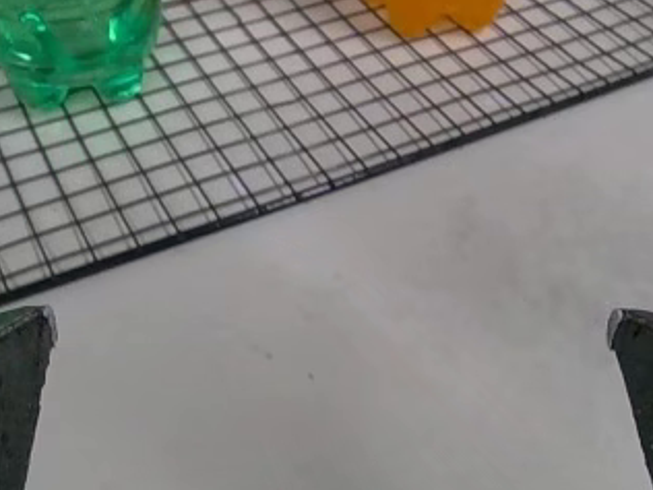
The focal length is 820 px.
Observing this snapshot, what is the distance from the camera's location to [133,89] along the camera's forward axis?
0.270 metres

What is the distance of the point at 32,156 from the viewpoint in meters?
0.250

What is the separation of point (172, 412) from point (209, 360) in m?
0.017

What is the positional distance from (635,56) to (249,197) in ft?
0.512

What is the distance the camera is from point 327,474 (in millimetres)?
183

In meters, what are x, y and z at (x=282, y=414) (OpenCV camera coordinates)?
(-0.011, 0.041, 0.193)

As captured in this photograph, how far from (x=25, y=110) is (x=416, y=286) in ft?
0.466

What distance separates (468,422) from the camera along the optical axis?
0.642 ft

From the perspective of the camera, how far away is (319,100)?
0.909 feet

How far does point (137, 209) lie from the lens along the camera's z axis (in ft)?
0.776

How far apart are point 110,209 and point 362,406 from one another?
0.314 ft

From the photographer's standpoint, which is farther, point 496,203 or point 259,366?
point 496,203

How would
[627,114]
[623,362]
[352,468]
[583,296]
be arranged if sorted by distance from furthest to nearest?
[627,114] → [583,296] → [352,468] → [623,362]

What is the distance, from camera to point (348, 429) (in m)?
0.192

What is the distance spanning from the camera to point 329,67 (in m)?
0.290

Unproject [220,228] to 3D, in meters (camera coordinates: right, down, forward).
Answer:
(-0.031, -0.004, 0.232)

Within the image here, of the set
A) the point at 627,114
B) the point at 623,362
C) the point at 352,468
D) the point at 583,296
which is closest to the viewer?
the point at 623,362

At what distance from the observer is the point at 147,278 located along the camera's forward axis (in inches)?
8.58

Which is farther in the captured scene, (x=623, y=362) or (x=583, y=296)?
(x=583, y=296)

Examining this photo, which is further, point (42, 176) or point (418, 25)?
point (418, 25)

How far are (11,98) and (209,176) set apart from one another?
7.9 cm

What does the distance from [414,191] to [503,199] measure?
2.6cm

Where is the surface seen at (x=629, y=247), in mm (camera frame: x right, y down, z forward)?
(86, 1, 239)
